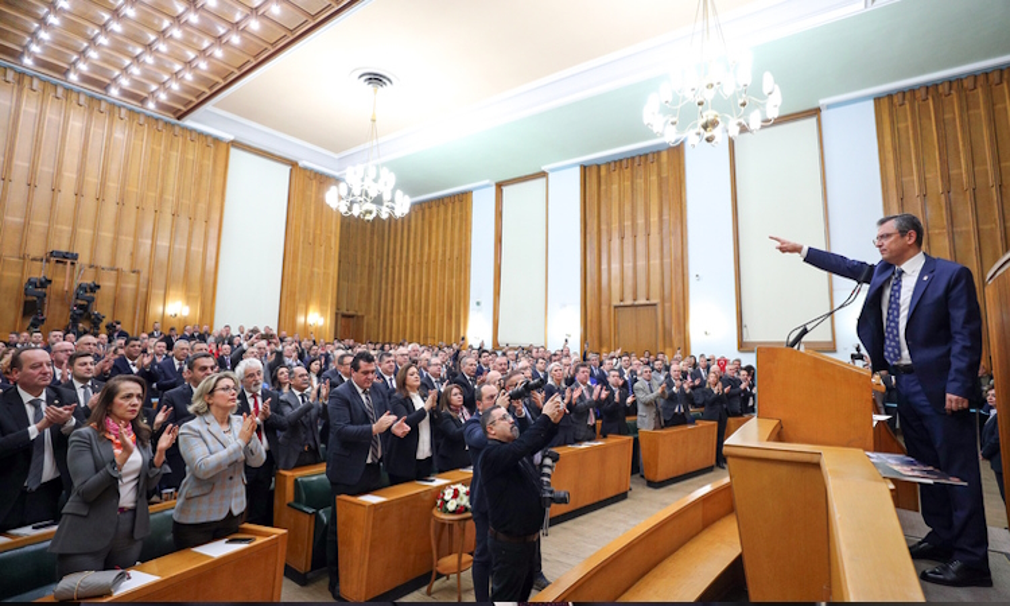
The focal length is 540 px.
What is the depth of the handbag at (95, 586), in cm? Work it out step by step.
Opposite edges: (55, 586), (129, 576)
Actual size ~ 24.5 cm
Size in the image = sqrt((129 - 55)**2 + (586 - 576)**2) = 75 px
Depth = focal length * actual size / size in the image = 540 * 24.5 / 75 = 176.4 cm
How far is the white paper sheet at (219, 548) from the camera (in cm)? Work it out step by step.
Opposite edges: (200, 553), (254, 537)
Actual size ~ 23.5 cm
Size in the image = sqrt((254 - 200)**2 + (553 - 537)**2) = 56 px
Depth = focal length * actual size / size in the image = 540 * 23.5 / 56 = 226.6 cm
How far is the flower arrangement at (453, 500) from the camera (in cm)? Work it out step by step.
Opposite edges: (436, 499), (469, 499)
Actual size ~ 20.0 cm
Size in the image = 469 - 436 = 33 px
Depth = focal length * actual size / size in the image = 540 * 20.0 / 33 = 327.3 cm
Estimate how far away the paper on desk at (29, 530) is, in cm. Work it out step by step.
Opposite edges: (8, 534), (56, 525)
Actual size ~ 22.1 cm
Size in the image = sqrt((56 - 8)**2 + (534 - 525)**2) = 49 px
Depth = focal length * actual size / size in the image = 540 * 22.1 / 49 = 243.6 cm
